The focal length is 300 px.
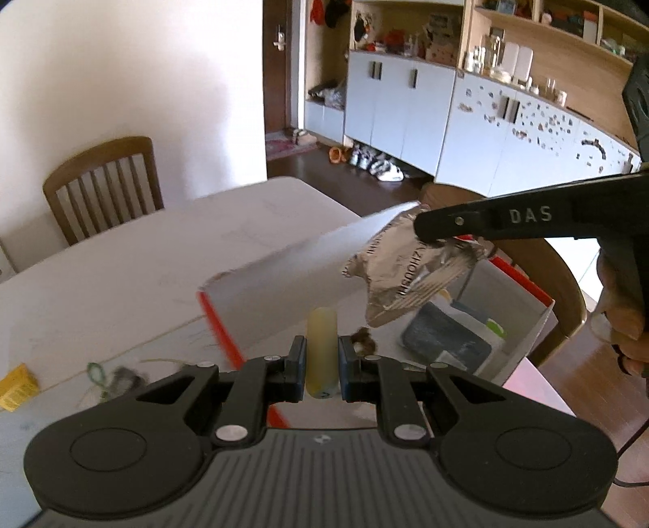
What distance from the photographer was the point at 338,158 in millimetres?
2519

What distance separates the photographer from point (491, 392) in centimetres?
7.2

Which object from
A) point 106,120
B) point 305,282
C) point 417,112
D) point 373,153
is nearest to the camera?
point 305,282

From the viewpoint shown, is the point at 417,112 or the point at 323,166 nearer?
the point at 417,112

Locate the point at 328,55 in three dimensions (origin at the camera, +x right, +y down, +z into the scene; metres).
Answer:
(0.068, -2.178, 2.524)

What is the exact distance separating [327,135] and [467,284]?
8.923 feet

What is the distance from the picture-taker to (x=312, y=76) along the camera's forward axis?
261.5cm

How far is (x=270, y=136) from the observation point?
289.3 centimetres

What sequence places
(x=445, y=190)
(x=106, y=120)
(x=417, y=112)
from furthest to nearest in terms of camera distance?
1. (x=417, y=112)
2. (x=106, y=120)
3. (x=445, y=190)

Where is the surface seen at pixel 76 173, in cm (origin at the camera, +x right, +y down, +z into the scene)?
(-86.1, -33.8, 76.2)

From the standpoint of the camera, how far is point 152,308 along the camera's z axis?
358 millimetres

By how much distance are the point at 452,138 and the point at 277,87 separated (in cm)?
187.8

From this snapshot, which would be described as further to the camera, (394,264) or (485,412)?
(394,264)

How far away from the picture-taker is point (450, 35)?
155.1 cm

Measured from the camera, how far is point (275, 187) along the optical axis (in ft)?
1.939

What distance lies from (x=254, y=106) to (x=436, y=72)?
1254 millimetres

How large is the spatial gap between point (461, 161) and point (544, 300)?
180.3cm

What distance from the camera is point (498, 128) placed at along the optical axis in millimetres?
1429

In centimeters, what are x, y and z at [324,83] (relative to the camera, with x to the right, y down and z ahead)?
(2.7, -193.6, 272.0)

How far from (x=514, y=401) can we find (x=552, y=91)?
6.932ft

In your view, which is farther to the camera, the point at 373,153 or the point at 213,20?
the point at 373,153

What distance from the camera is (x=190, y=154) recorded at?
3.672 ft

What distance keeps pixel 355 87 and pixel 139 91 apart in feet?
6.074
